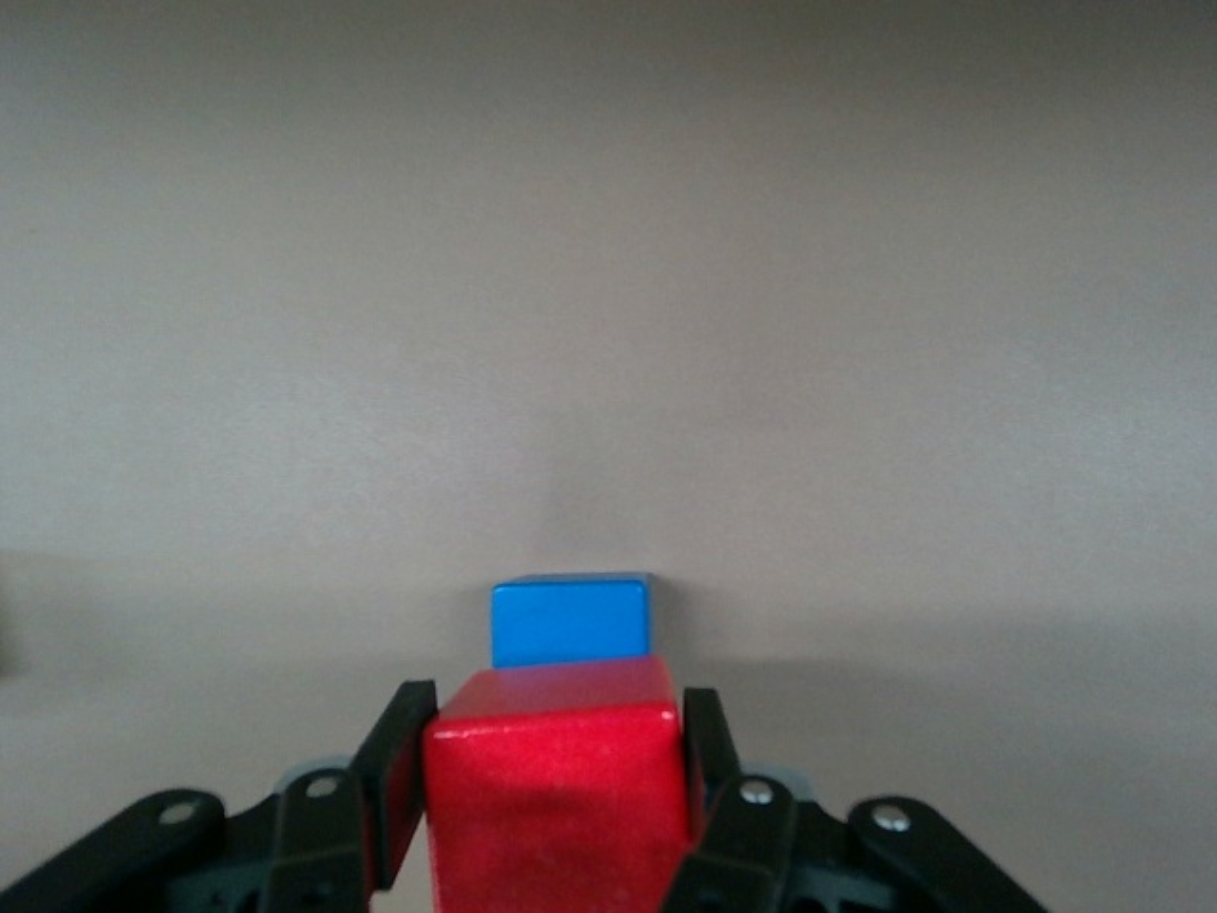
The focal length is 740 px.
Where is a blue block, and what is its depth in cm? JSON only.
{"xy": [569, 619], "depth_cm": 22.2}
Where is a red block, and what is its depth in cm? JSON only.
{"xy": [552, 807], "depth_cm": 14.2}
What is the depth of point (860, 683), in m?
0.266
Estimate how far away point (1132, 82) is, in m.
0.276
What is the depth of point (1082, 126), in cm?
27.7
